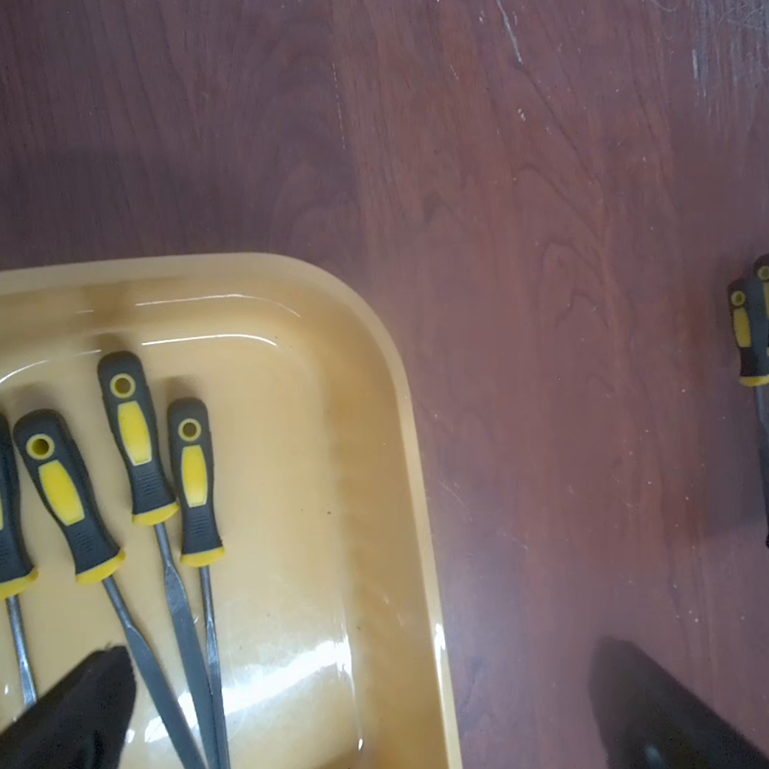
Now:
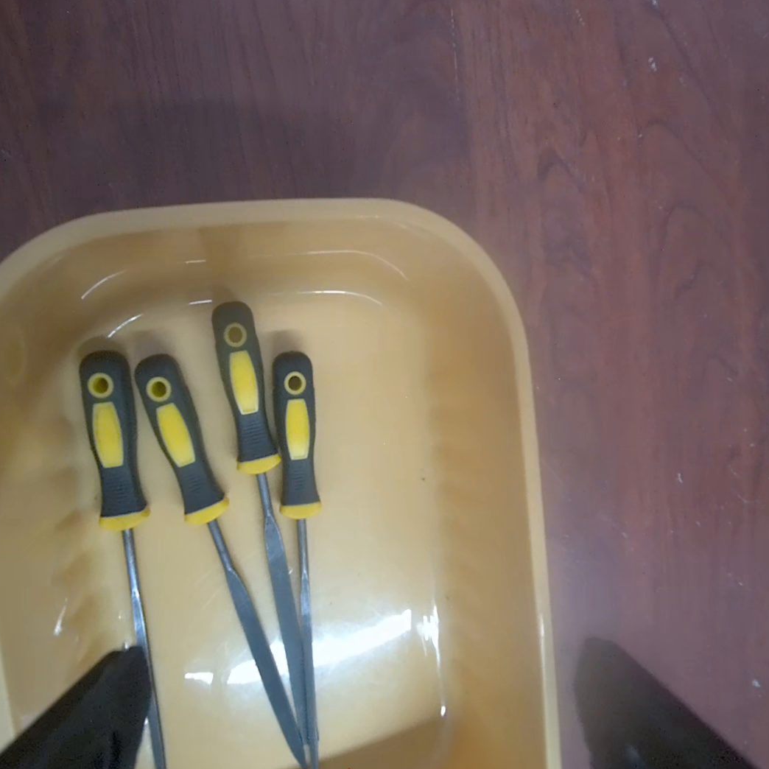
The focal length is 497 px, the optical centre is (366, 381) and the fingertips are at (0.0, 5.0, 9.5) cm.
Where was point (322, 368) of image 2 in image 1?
[219, 411]
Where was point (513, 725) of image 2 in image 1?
[424, 749]
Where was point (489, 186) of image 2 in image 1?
[379, 228]
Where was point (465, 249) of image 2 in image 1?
[344, 297]
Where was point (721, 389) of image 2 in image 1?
[601, 405]
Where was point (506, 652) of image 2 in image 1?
[412, 677]
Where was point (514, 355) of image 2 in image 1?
[396, 394]
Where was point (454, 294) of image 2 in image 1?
[341, 337]
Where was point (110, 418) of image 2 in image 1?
out of view
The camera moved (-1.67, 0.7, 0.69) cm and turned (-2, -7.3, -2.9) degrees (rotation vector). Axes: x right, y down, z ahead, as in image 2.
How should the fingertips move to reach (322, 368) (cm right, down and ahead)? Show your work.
In image 1: (219, 411)
Lens distortion: small
Without the rotation = (219, 411) rotated by (2, 7.3, 2.9) degrees = (285, 387)
Disparity in x = 285 - 322 = -37 px
Pixels from centre = 285 - 366 = -81 px
Depth = (focal length × move right - pixels from centre × move ahead) / disparity = (497 × (-1.67) - (-81) × 0.69) / (-37) = (-829.99 - (-55.89)) / (-37) = -774.1 / (-37) = 20.9 cm
Right of the camera = (x - centre x) × depth / focal length = (322 - 366) × 20.9 / 497 = -1.9 cm
Down from the camera = (y - centre y) × depth / focal length = (368 - 381) × 20.9 / 497 = -0.5 cm
From the fingertips = (right, down, depth) - fingertips = (-1.9, -0.5, 20.9) - (0.0, 5.0, 9.5) = (-1.9, -5.5, 11.4) cm
Between the fingers? no
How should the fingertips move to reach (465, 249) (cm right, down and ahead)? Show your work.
In image 1: (344, 297)
Lens distortion: small
Without the rotation = (344, 297) rotated by (2, 7.3, 2.9) degrees = (412, 279)
Disparity in x = 412 - 465 = -53 px
Pixels from centre = 412 - 366 = 46 px
Depth = (focal length × move right - pixels from centre × move ahead) / disparity = (497 × (-1.67) - 46 × 0.69) / (-53) = (-829.99 - 31.74) / (-53) = -861.73 / (-53) = 16.3 cm
Right of the camera ≈ 3.3 cm
Down from the camera ≈ -4.1 cm
From the fingertips = (right, down, depth) - fingertips = (3.3, -4.1, 16.3) - (0.0, 5.0, 9.5) = (3.3, -9.1, 6.8) cm
Between the fingers? no
